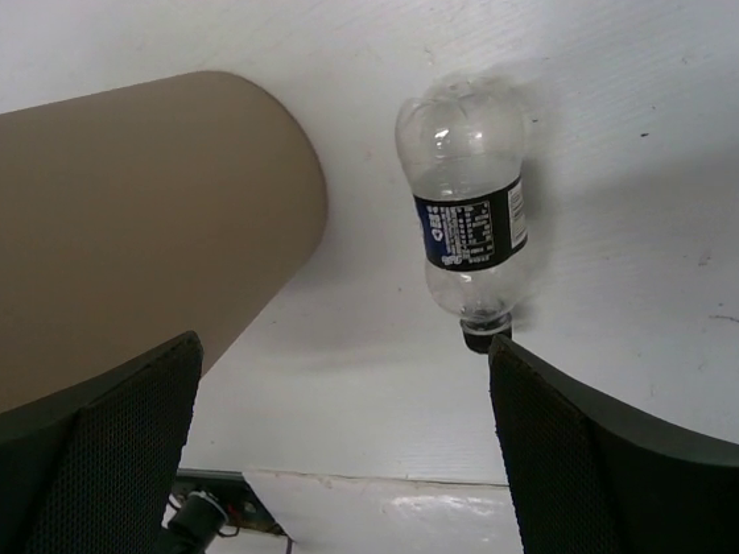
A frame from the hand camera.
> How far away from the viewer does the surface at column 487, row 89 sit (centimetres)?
27.7 cm from the camera.
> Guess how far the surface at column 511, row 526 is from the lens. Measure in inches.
That's 18.0 in.
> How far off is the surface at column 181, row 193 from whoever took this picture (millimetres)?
Close to 248 mm.
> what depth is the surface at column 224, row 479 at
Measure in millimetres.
I'd say 658 mm.
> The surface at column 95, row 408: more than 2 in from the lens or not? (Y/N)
Y.
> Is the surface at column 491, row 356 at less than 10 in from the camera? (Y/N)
Y.
